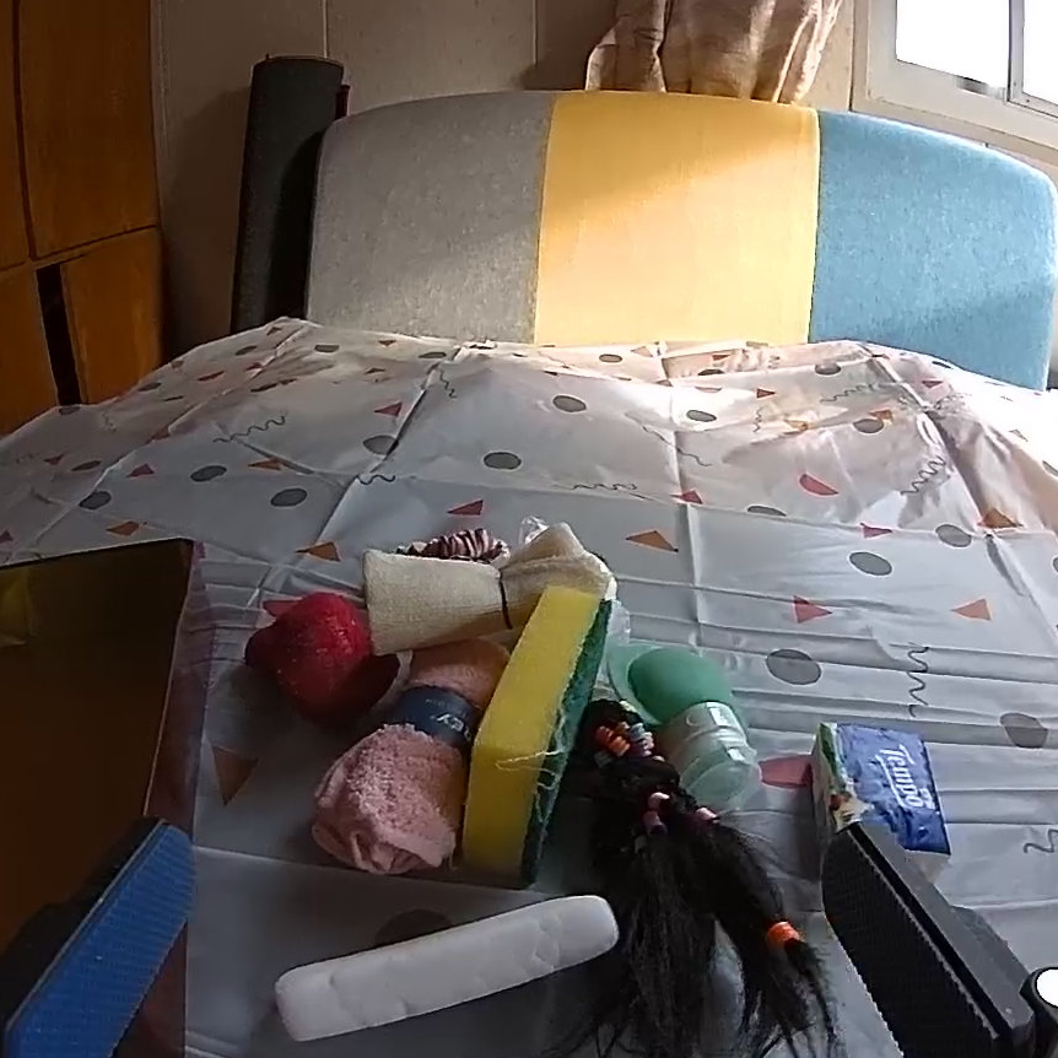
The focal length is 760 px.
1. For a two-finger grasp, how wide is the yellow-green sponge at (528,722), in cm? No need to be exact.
approximately 3cm
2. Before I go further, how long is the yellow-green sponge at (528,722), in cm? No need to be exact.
approximately 12cm
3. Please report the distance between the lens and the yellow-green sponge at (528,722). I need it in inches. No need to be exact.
approximately 10in
